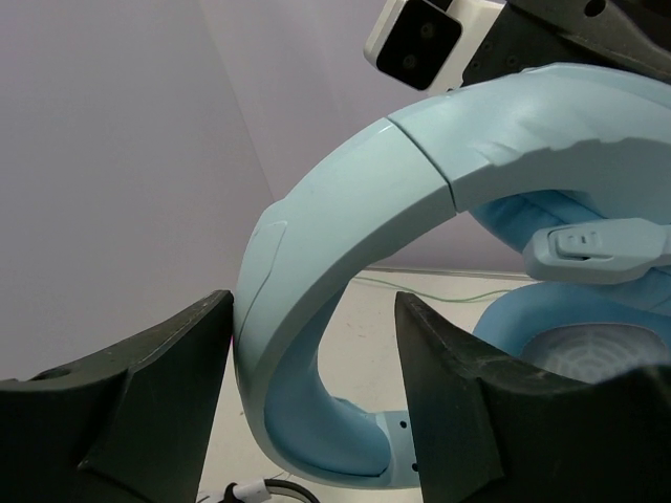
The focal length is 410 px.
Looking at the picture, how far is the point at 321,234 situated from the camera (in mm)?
100

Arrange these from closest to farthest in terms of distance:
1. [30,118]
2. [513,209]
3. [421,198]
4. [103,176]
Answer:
1. [421,198]
2. [513,209]
3. [30,118]
4. [103,176]

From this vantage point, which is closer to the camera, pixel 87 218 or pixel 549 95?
pixel 549 95

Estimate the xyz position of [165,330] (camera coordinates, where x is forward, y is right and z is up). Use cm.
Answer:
(10.4, -4.1, -1.9)

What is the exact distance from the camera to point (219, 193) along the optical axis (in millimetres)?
862

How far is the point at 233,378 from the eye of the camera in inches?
27.78

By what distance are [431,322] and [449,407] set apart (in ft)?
0.10

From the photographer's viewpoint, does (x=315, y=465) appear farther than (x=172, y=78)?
No

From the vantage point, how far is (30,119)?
570 millimetres

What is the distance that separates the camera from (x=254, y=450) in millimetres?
569

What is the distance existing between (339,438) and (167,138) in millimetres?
720

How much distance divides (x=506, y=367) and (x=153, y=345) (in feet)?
0.25

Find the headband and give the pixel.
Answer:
[346,199]

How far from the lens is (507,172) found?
0.09m

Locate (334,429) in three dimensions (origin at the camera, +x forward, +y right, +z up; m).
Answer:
(0.159, 0.003, -0.067)

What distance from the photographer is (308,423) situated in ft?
0.48

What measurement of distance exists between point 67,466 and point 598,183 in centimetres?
12.1

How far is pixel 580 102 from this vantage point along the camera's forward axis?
0.09m
